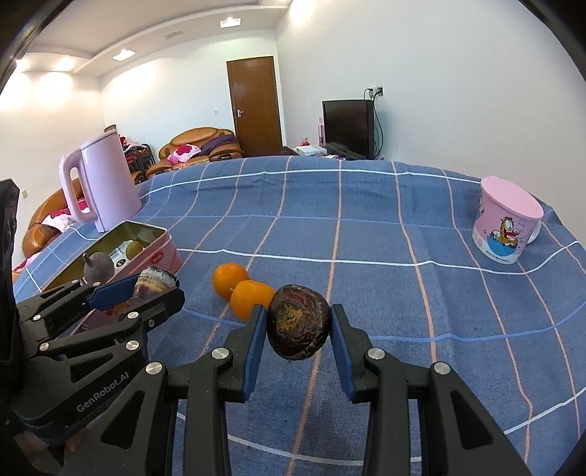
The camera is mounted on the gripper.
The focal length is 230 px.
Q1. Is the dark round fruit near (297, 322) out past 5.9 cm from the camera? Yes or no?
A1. Yes.

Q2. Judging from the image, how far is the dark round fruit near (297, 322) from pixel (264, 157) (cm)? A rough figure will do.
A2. approx 35 cm

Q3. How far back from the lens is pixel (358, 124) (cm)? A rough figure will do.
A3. About 140 cm from the camera.

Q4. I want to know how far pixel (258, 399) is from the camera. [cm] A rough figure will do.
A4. Pixel (258, 399) sits about 13 cm away.

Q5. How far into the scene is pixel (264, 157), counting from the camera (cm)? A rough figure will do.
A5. It's roughly 39 cm from the lens.

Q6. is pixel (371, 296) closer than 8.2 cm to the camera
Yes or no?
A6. No.

